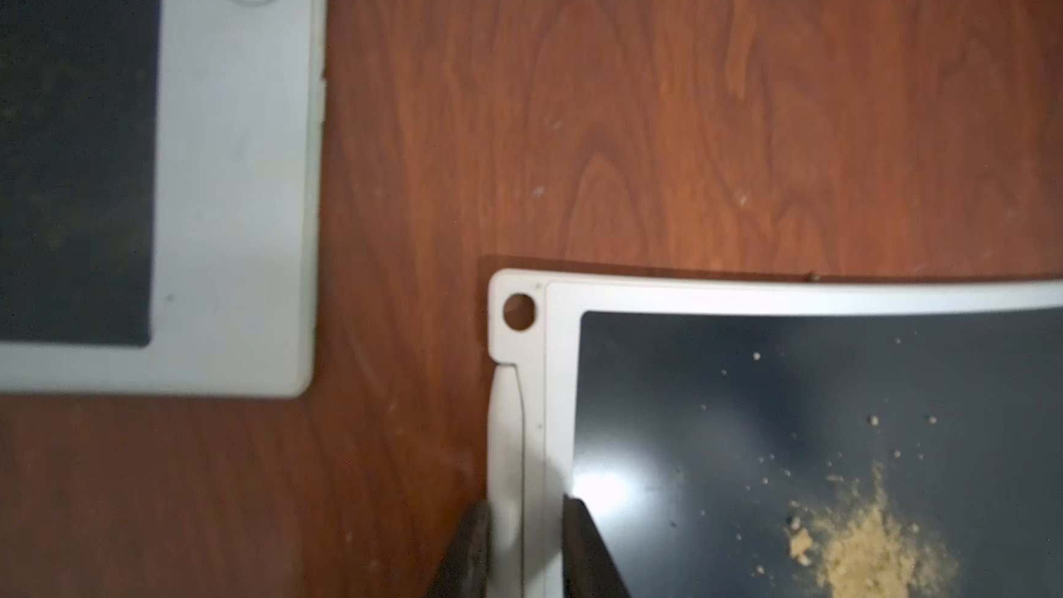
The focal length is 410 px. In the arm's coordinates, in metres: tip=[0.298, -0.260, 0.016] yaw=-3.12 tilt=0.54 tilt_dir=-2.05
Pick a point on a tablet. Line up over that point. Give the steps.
Tablet: at (834, 457)
Spot straight below the gripper: (526, 511)
Error right in the image ≈ 0.094 m
Error up in the image ≈ 0.001 m
Image right, in the arm's axes = (cos(yaw), sin(yaw)) = (cos(-3.12), sin(-3.12)) = (-1.000, -0.022)
Image up, in the arm's axes = (-sin(yaw), cos(yaw)) = (0.022, -1.000)
Move = error right × image right + error up × image up = 0.094 × (-1.000, -0.022) + 0.001 × (0.022, -1.000) = (-0.094, -0.003) m
New position = tip + move = (0.298, -0.260) + (-0.094, -0.003) = (0.204, -0.263) m
Length of the move = √((-0.094)² + (-0.003)²) = 0.094 m
Already lined up (within 0.02 m)? 0.094 ≥ 0.02, so no
